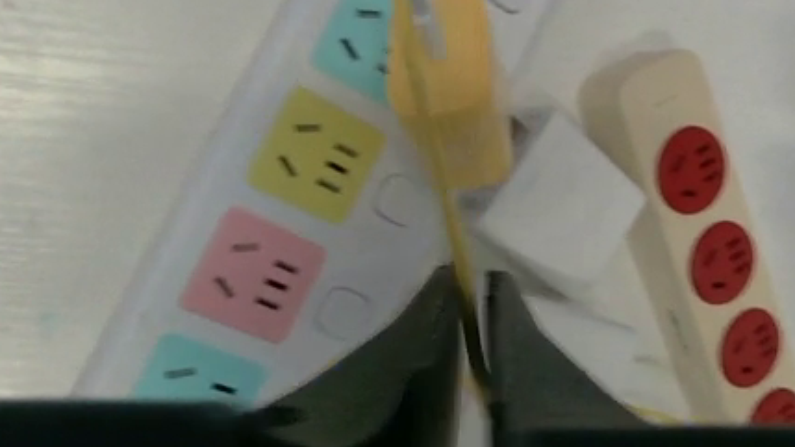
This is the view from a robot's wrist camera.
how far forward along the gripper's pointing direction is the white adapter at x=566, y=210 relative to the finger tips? about 3.5 in
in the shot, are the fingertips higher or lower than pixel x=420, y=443 higher
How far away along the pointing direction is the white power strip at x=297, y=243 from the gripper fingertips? about 2.1 in
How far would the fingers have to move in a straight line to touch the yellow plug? about 3.2 in
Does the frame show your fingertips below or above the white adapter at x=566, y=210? below
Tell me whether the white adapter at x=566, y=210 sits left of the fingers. no
